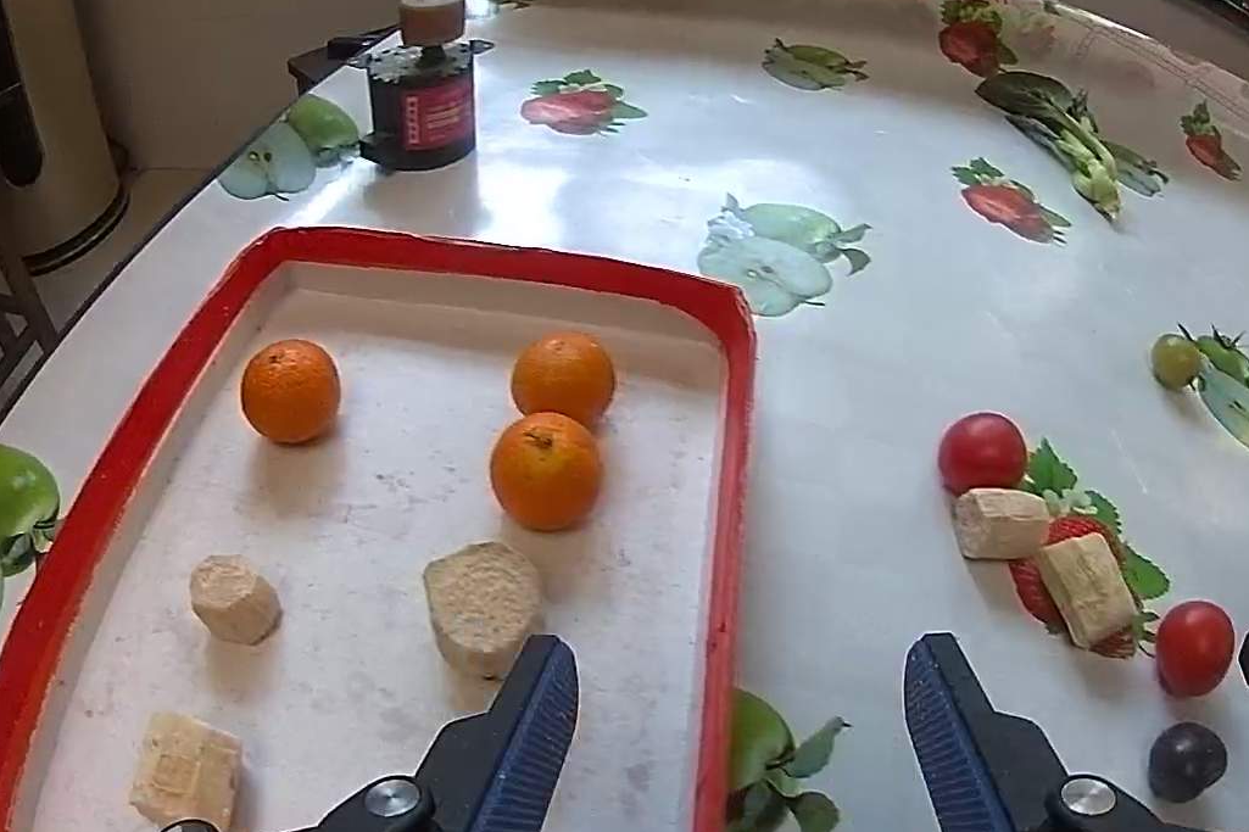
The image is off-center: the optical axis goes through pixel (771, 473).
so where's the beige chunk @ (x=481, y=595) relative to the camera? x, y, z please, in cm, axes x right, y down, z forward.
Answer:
(-6.6, 3.5, 18.3)
